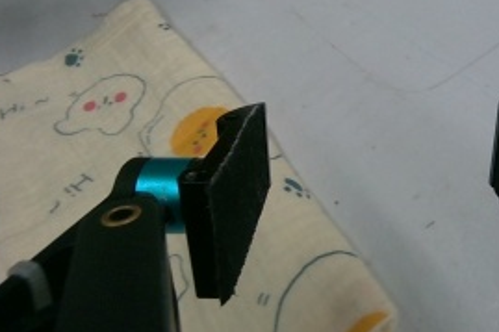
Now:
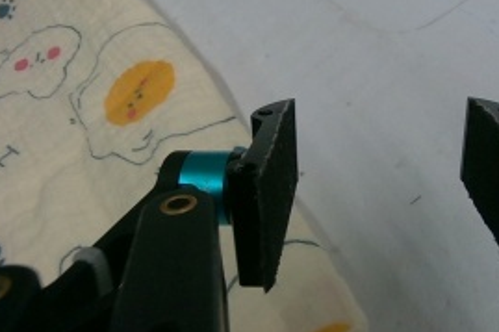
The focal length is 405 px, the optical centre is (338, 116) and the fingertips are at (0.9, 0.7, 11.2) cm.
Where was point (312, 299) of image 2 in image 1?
[357, 294]
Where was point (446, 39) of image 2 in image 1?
[451, 98]
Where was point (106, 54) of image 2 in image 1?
[170, 100]
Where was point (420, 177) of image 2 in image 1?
[433, 206]
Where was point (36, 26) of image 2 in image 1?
[103, 74]
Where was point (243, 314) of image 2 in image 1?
[298, 309]
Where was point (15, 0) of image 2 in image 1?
[83, 51]
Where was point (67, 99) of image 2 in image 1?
[136, 136]
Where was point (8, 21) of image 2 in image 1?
[76, 68]
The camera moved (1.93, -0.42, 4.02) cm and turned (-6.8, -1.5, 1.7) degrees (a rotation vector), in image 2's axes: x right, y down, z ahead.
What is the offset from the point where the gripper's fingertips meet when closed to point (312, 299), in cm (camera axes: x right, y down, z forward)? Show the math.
In image 1: (357, 294)
Lens distortion: small
Corrected for the turn = (357, 294) rotated by (6.8, 1.5, -1.7) degrees = (371, 239)
Disparity in y = 239 - 299 = -60 px
Pixels from centre = 239 - 116 = 123 px
Depth = (focal length * move down - pixels from centre * move ahead) / disparity = (405 * (-0.42) - 123 * 4.02) / (-60) = (-170.1 - 494.46) / (-60) = -664.56 / (-60) = 11.1 cm
Right of the camera = (x - centre x) * depth / focal length = (312 - 338) * 11.1 / 405 = -0.7 cm
Down from the camera = (y - centre y) * depth / focal length = (299 - 116) * 11.1 / 405 = 5.0 cm
From the fingertips = (right, down, depth) - fingertips = (-0.7, 5.0, 11.1) - (0.9, 0.7, 11.2) = (-1.6, 4.3, -0.1) cm
If I closed now, would that point be between the fingertips? no
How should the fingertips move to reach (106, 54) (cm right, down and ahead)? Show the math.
In image 1: (170, 100)
Lens distortion: small
Corrected for the turn = (170, 100) rotated by (6.8, 1.5, -1.7) degrees = (179, 57)
Disparity in x = 179 - 106 = 73 px
Pixels from centre = 179 - 338 = -159 px
Depth = (focal length * move right - pixels from centre * move ahead) / disparity = (405 * 1.93 - (-159) * 4.02) / 73 = (781.65 - (-639.18)) / 73 = 1420.83 / 73 = 19.5 cm
Right of the camera = (x - centre x) * depth / focal length = (106 - 338) * 19.5 / 405 = -11.2 cm
Down from the camera = (y - centre y) * depth / focal length = (54 - 116) * 19.5 / 405 = -3.0 cm
From the fingertips = (right, down, depth) - fingertips = (-11.2, -3.0, 19.5) - (0.9, 0.7, 11.2) = (-12.1, -3.7, 8.3) cm
If I closed now, would that point be between the fingertips? no
